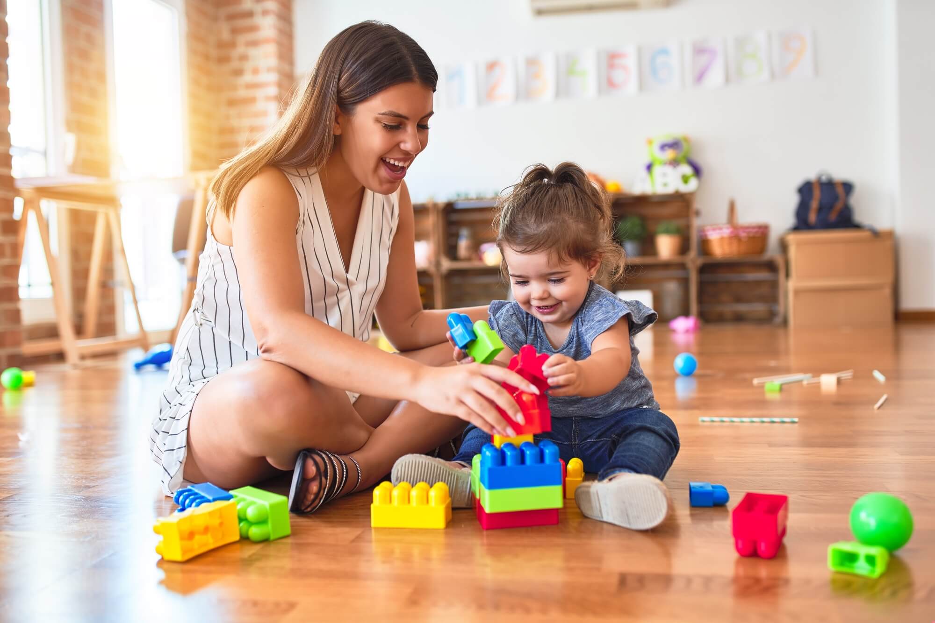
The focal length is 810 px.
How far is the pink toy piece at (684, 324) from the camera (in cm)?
431.6
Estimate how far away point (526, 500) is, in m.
1.003
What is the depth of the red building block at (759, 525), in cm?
88.1
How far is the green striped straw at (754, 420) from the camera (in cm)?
170.2
